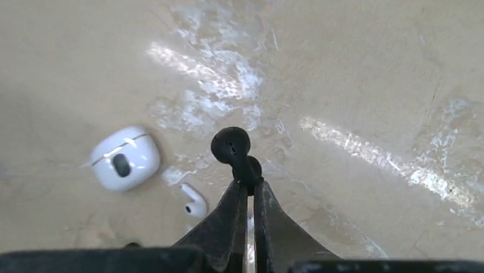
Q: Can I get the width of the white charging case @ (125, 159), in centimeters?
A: 5.3 cm
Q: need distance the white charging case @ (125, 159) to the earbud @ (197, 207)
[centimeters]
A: 6.7 cm
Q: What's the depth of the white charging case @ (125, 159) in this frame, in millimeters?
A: 281 mm
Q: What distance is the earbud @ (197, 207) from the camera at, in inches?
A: 11.0 in
